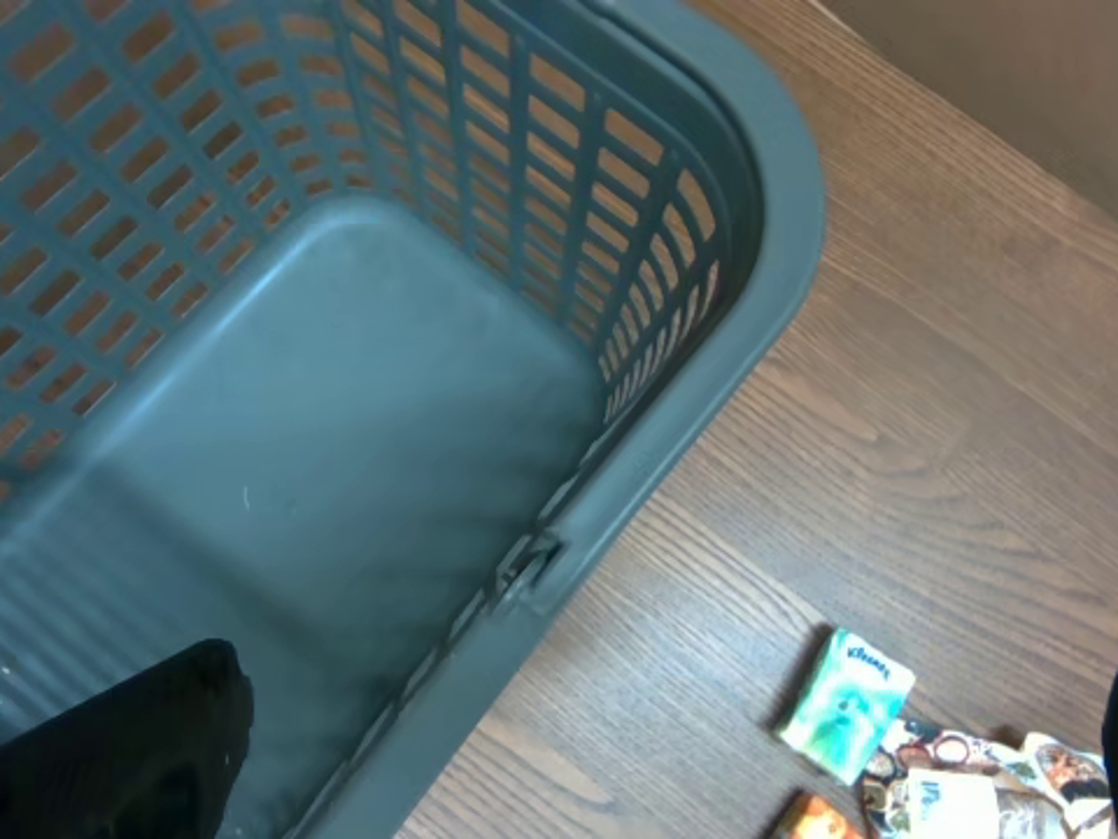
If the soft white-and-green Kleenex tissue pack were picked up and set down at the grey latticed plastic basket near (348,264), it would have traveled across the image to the left.
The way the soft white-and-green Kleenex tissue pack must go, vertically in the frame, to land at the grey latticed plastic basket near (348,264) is up.
